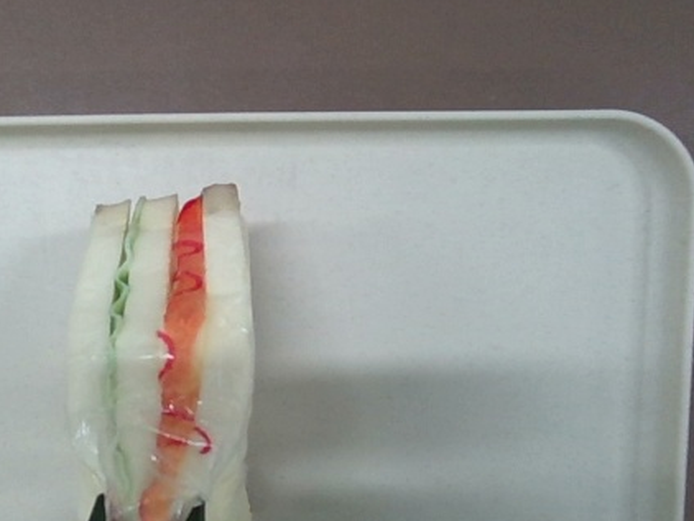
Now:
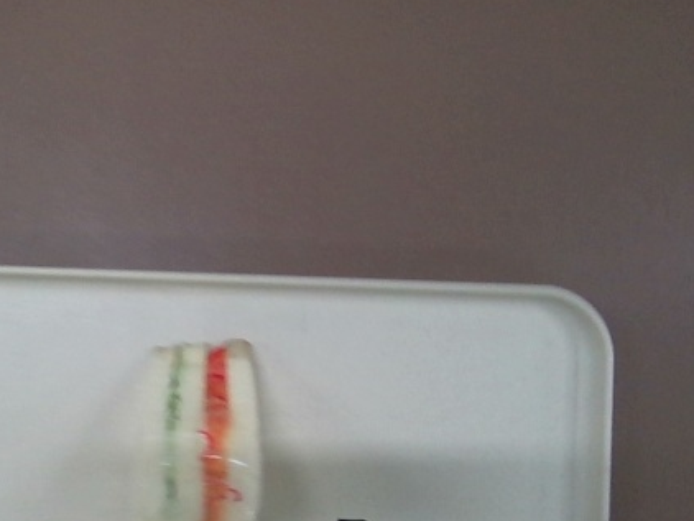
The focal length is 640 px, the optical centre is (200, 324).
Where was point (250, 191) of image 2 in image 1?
[216, 2]
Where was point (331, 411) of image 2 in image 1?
[332, 290]
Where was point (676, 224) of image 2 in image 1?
out of view
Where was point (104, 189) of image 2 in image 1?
[20, 10]
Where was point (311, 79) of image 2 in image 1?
out of view
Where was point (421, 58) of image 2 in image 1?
out of view
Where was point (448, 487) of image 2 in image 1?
[482, 378]
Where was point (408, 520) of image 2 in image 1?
[433, 422]
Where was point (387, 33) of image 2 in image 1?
out of view
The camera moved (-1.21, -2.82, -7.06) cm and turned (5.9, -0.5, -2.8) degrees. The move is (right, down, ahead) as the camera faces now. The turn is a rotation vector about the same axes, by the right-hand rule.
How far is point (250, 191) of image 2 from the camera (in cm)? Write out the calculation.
Same point in image 1: (216, 2)
Lens distortion: small
Without the rotation = (216, 2) rotated by (-5.9, 0.5, 2.8) degrees = (234, 82)
Shift in y = 82 − 191 = -109 px
Pixels from centre = 82 − 324 = -242 px
Depth = (focal length × move down − pixels from centre × move ahead) / shift = (640 × (-2.82) − (-242) × (-7.06)) / (-109) = (-1804.8 − 1708.52) / (-109) = -3513.32 / (-109) = 32.2 cm
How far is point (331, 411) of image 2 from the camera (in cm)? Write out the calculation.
Same point in image 1: (332, 290)
Lens distortion: small
Without the rotation = (332, 290) rotated by (-5.9, 0.5, 2.8) degrees = (338, 363)
Shift in y = 363 − 411 = -48 px
Pixels from centre = 363 − 324 = 39 px
Depth = (focal length × move down − pixels from centre × move ahead) / shift = (640 × (-2.82) − 39 × (-7.06)) / (-48) = (-1804.8 − (-275.34)) / (-48) = -1529.46 / (-48) = 31.9 cm
